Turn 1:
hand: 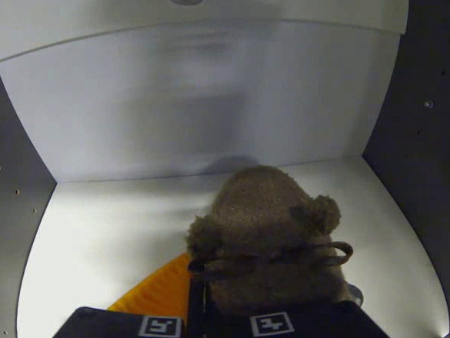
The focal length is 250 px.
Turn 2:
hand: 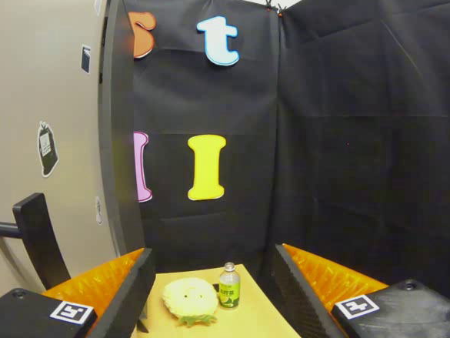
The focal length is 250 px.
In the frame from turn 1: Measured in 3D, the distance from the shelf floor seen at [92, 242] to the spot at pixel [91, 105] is 0.128 m.
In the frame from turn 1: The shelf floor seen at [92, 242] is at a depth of 0.183 m.
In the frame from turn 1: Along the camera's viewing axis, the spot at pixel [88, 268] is 0.164 m out.
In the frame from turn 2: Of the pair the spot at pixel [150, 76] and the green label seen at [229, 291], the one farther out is the spot at pixel [150, 76].
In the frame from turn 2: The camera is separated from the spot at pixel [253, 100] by 1.047 m.
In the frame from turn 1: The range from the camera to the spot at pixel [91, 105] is 0.167 m.
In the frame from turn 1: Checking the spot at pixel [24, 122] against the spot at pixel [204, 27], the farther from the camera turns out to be the spot at pixel [24, 122].
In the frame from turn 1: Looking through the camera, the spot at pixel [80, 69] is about 0.142 m away.
